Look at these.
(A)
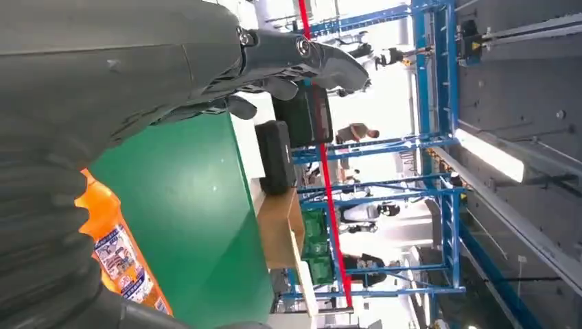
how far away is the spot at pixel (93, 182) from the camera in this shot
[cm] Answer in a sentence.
Seen from the camera, the spot at pixel (93, 182) lies at a depth of 32.2 cm.
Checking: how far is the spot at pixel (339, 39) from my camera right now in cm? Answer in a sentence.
Relative to the camera, the spot at pixel (339, 39) sits at a depth of 234.1 cm.
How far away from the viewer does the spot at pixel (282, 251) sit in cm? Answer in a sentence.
Measured from the camera, the spot at pixel (282, 251) is 96.1 cm away.
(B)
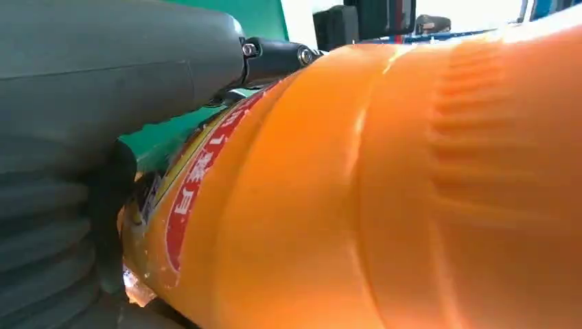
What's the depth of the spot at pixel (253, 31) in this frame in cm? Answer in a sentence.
The camera's distance to the spot at pixel (253, 31) comes out to 53.5 cm.
